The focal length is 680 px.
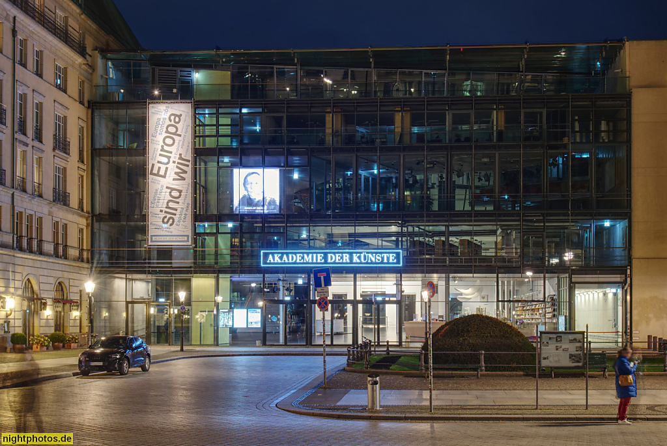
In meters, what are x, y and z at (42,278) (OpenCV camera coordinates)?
(-17.39, 3.30, 40.81)

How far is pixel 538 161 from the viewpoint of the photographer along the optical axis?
44500 mm

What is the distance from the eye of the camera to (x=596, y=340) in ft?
136

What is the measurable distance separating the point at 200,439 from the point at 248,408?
4.50 meters

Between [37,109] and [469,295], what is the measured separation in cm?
2928

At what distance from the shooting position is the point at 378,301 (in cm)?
4416

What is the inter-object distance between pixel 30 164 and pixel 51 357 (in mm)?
12815

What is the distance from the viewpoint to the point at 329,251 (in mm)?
43281

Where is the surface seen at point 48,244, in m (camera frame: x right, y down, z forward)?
(-17.48, 1.32, 41.97)

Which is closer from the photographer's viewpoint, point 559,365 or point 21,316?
point 559,365

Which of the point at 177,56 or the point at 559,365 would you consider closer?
the point at 559,365

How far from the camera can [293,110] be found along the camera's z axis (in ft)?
150

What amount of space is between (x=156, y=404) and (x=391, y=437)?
23.9 feet

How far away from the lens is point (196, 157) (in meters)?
46.0

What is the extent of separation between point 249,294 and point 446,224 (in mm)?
13730

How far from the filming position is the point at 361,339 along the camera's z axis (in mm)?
44500

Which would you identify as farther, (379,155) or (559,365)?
(379,155)

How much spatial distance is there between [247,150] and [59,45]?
532 inches

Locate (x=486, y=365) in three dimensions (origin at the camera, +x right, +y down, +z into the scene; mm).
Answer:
(5065, 4710, 22594)

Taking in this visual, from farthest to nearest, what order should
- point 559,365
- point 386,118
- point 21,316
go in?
point 386,118
point 21,316
point 559,365

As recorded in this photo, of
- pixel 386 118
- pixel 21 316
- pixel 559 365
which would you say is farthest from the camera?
pixel 386 118

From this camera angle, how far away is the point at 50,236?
42.1 meters

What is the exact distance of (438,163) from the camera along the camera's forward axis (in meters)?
44.8
